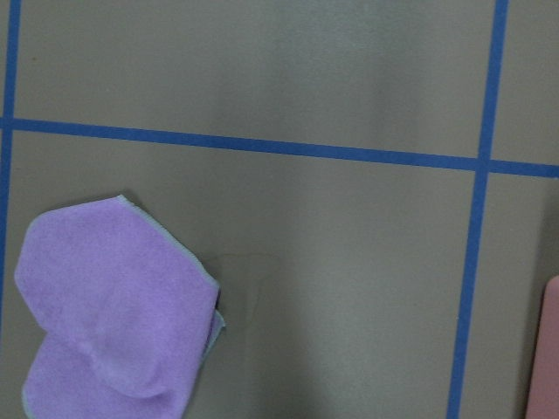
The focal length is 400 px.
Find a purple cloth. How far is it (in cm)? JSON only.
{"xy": [120, 298], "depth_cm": 34.1}
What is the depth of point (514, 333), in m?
0.32
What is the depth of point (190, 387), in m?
0.33
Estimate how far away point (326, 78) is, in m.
0.33
